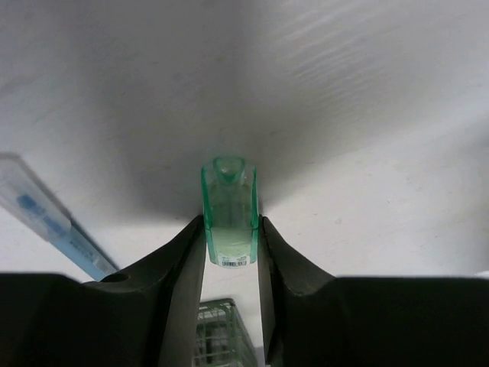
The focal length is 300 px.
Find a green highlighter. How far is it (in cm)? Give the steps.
Location: (228, 177)
Opposite edges: (204, 213), (257, 210)
Span in the image = sqrt((257 - 204)**2 + (213 - 210)**2) = 53 px
Physical span ~ 2.3 cm
Distance = focal length * physical span / span in the image = 300 * 2.3 / 53 = 13.0 cm
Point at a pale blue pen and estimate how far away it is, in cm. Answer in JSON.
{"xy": [23, 198], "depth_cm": 11.2}
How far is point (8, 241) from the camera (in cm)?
13.9
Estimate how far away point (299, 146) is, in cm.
11.3
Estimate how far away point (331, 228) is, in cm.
17.4
